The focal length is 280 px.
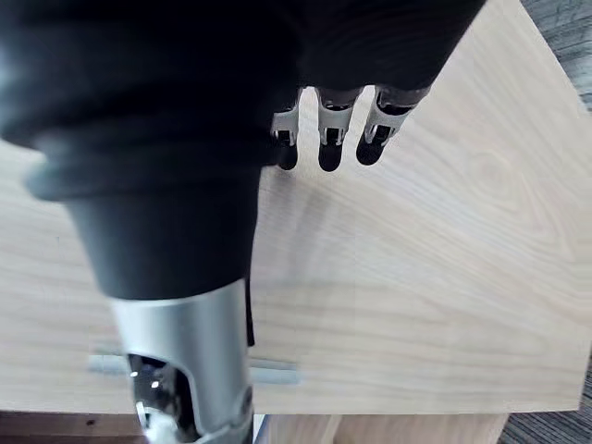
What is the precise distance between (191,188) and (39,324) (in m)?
0.152

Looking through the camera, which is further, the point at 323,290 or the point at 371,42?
the point at 323,290

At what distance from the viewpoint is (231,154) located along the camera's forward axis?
50 millimetres

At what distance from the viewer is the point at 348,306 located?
23.0 cm

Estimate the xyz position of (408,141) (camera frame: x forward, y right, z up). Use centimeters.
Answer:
(24.9, 10.8, 8.3)

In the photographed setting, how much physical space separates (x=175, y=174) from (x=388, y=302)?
0.809ft

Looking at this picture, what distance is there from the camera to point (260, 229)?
18.3 centimetres

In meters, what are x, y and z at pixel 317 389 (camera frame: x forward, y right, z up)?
(0.218, 0.024, -0.123)

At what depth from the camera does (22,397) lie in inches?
5.32

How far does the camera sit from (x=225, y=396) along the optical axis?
0.231 feet

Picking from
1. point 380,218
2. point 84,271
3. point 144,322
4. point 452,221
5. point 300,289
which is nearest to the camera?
point 144,322

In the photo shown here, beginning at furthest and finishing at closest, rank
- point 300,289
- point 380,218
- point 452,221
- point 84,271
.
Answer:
point 452,221 > point 380,218 > point 300,289 > point 84,271

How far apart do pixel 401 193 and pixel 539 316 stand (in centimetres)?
30.1

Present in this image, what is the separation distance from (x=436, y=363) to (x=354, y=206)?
0.192m

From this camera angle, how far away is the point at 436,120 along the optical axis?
263mm

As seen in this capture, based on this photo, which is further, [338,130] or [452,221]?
[452,221]

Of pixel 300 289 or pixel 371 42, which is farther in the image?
pixel 300 289

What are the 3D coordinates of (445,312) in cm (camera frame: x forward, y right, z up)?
(29.0, 16.5, -8.2)

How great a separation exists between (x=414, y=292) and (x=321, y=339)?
115 mm

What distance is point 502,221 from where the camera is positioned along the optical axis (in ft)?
1.070

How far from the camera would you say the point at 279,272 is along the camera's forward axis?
19.4 centimetres

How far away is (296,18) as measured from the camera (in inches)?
2.41
